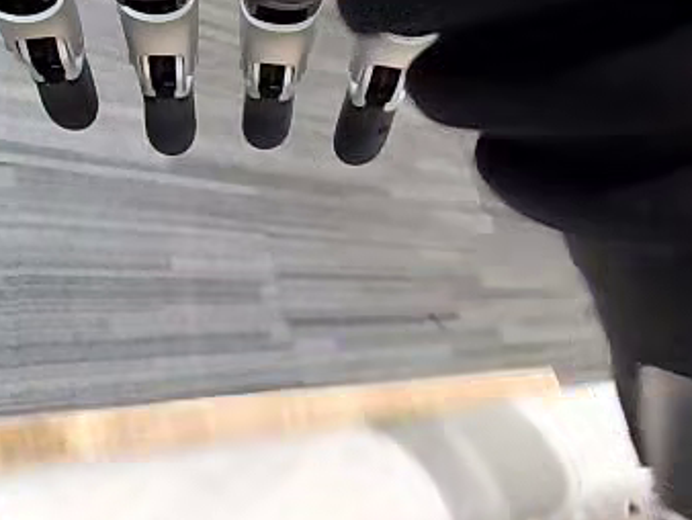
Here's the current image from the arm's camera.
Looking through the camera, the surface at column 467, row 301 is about 1000 mm away.
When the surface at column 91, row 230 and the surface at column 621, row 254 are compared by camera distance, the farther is the surface at column 91, row 230.
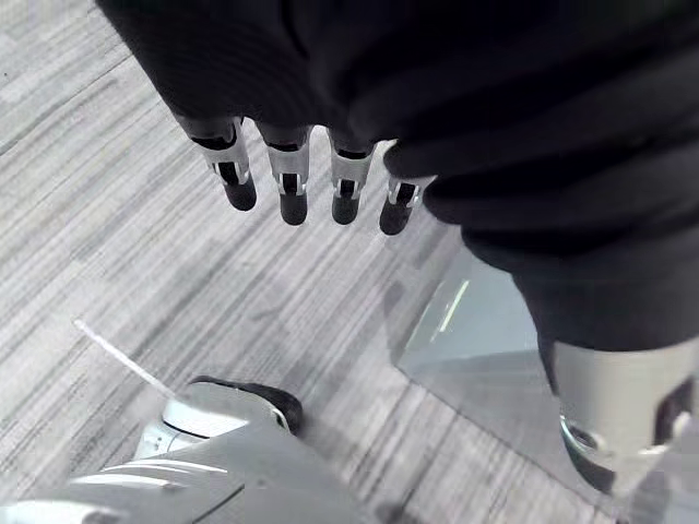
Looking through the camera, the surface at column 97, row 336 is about 529 mm away.
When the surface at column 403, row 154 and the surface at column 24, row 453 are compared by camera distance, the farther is the surface at column 24, row 453.
